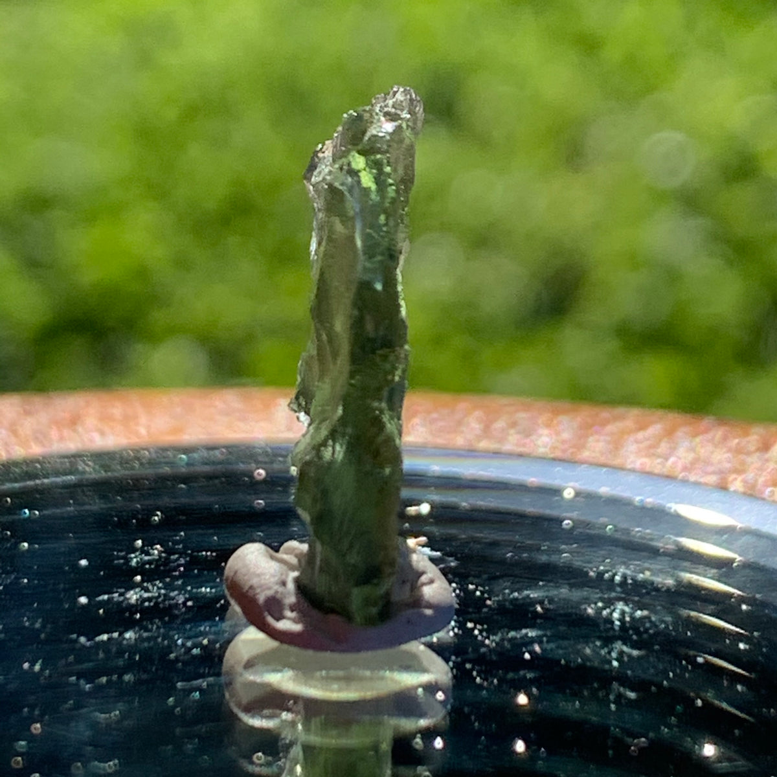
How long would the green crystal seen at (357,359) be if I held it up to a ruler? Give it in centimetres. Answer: 2.5
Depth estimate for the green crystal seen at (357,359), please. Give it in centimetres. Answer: 8.7
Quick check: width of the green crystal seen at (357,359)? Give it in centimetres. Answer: 0.5
